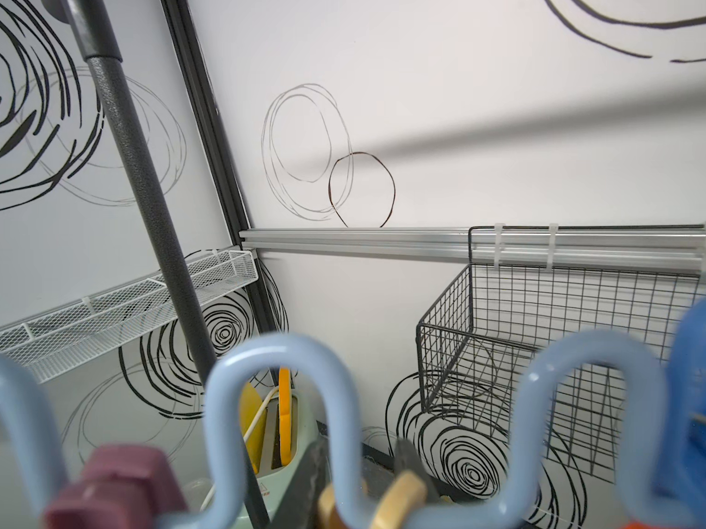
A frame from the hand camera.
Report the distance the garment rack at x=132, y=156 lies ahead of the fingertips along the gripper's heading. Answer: 14.0 cm
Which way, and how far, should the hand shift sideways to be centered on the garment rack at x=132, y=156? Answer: 14.4 cm to the left
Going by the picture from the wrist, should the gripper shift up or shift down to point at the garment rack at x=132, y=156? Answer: up
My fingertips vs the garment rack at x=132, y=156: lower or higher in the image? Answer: lower
